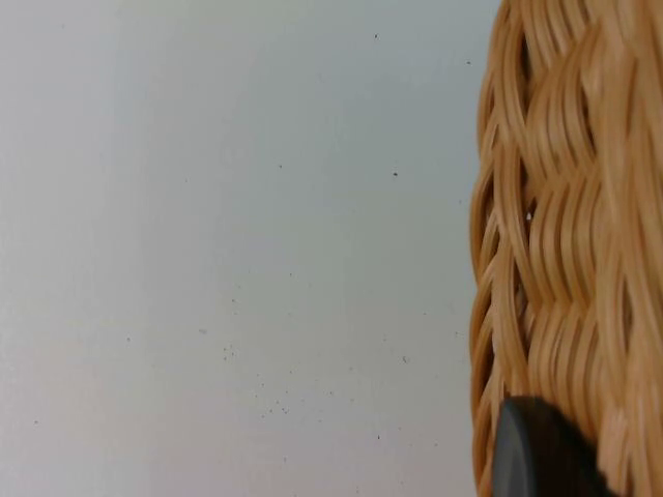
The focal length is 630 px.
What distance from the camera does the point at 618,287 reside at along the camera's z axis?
8.4cm

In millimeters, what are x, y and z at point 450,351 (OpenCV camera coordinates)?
(50, 40, 275)

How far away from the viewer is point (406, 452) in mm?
267

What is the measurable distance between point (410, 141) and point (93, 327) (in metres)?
0.16

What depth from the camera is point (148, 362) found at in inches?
10.14

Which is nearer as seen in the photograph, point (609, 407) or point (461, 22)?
point (609, 407)

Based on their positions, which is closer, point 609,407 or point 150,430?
point 609,407

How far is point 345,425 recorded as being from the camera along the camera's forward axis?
26.5cm

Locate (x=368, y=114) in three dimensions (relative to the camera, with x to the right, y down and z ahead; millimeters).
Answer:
(15, -65, 285)

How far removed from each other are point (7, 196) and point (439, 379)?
7.59 inches

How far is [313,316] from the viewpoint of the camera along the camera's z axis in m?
0.27

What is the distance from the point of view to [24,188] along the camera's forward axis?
25.9cm

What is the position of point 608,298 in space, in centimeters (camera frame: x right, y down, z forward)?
(3.6, 0.5, 8.5)

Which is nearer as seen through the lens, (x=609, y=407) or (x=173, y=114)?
(x=609, y=407)

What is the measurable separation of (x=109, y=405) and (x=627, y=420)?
0.710ft

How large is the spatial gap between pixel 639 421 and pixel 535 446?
1.8 centimetres

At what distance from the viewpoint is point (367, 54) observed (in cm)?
28.9

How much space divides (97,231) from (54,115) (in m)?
0.05

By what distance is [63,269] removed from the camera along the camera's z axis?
25.7cm

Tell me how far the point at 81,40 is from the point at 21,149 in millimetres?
53

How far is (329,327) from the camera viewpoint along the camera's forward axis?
27.0 centimetres
